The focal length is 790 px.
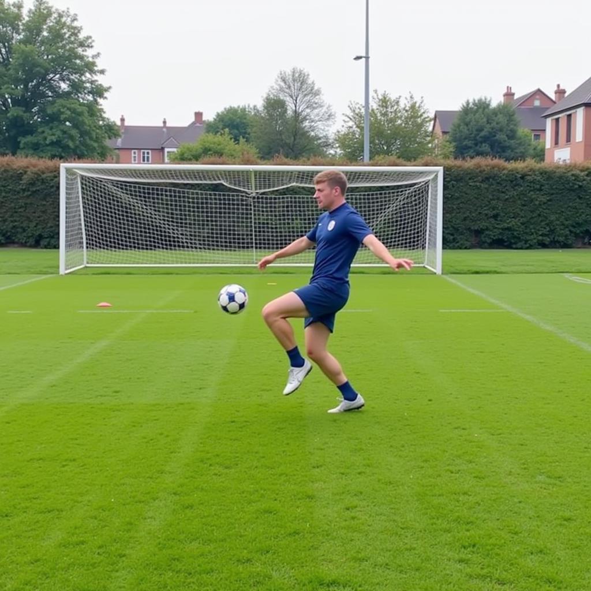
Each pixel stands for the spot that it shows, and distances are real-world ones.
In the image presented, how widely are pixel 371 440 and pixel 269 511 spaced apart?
1.57 meters

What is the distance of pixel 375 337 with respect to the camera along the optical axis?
10250 mm

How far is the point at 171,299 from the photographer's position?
47.9ft

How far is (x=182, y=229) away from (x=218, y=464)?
810 inches

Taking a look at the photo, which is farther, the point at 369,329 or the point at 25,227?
the point at 25,227

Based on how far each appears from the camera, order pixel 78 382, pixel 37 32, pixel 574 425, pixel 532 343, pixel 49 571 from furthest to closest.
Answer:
1. pixel 37 32
2. pixel 532 343
3. pixel 78 382
4. pixel 574 425
5. pixel 49 571

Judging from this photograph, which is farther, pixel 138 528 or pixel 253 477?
pixel 253 477

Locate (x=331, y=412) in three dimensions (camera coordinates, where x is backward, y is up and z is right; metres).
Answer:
(-6.57, -0.98, 0.30)

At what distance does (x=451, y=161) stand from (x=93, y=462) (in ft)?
83.2

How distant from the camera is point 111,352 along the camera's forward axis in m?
9.34

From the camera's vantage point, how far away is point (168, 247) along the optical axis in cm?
2492

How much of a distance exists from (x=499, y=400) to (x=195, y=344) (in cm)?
419

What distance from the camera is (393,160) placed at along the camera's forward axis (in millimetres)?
28094

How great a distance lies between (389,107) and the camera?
47312 mm

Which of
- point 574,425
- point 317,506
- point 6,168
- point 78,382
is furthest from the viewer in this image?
point 6,168

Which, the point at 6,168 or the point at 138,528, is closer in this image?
the point at 138,528

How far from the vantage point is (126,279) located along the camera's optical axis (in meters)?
19.1

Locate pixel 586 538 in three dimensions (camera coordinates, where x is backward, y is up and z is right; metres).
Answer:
(-4.02, -1.24, 1.48)

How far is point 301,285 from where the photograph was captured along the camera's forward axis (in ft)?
55.8

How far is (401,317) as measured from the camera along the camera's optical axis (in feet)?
39.8

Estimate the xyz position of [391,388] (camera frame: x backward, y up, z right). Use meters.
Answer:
(-7.43, -0.88, 0.90)

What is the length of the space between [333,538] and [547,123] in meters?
63.0

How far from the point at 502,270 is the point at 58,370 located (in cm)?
1471
